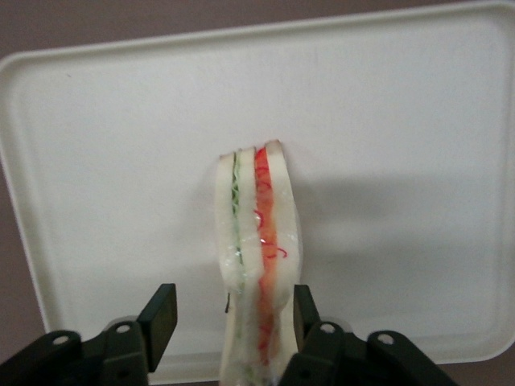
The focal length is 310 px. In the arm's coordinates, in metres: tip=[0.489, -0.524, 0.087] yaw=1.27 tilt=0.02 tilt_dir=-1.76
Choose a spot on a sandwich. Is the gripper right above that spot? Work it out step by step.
Sandwich: at (255, 258)
Spot straight below the gripper: (238, 285)
Error right in the image ≈ 0.009 m
Error up in the image ≈ 0.014 m
Image right, in the arm's axes = (cos(yaw), sin(yaw)) = (cos(1.27), sin(1.27)) = (0.296, 0.955)
Image up, in the arm's axes = (-sin(yaw), cos(yaw)) = (-0.955, 0.296)
Move = error right × image right + error up × image up = 0.009 × (0.296, 0.955) + 0.014 × (-0.955, 0.296) = (-0.011, 0.013) m
Goal = tip + move = (0.489, -0.524) + (-0.011, 0.013) = (0.478, -0.511) m
Distance to move = √((-0.011)² + 0.013²) = 0.017 m
Lined up (within 0.02 m)? 0.017 < 0.02, so yes
